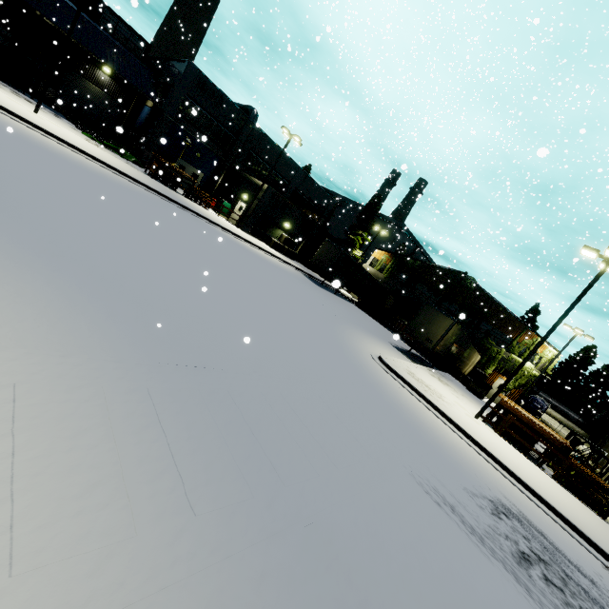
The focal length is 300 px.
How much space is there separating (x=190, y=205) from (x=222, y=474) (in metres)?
23.3

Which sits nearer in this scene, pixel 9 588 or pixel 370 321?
pixel 9 588

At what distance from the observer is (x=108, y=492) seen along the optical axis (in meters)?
2.81

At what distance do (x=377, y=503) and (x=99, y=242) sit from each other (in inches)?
334

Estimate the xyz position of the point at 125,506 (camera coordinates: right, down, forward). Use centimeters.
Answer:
(-164, 185, 278)

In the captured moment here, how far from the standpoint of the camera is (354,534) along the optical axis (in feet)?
13.6

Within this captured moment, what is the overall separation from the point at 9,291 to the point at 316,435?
535 cm

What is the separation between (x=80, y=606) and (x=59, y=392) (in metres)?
2.07

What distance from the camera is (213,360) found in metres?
5.96

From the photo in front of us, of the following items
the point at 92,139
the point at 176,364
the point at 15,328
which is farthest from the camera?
the point at 92,139

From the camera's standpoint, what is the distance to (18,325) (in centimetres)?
388

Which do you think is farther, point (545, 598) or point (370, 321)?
point (370, 321)

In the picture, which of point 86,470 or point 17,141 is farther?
point 17,141

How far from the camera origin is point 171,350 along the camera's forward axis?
5402 mm

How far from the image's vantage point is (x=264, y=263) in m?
21.5

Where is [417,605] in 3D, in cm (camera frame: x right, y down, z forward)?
(139, 370, 374)

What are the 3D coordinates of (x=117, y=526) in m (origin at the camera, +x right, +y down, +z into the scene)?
(-1.61, 1.91, 2.62)

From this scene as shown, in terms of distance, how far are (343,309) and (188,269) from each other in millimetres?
16858

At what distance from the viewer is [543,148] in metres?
3.21

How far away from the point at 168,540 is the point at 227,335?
4850 mm

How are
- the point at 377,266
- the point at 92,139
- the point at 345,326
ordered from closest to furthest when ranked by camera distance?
the point at 345,326 → the point at 92,139 → the point at 377,266

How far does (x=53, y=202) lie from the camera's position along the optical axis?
823 centimetres

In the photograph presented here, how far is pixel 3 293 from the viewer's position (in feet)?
13.8
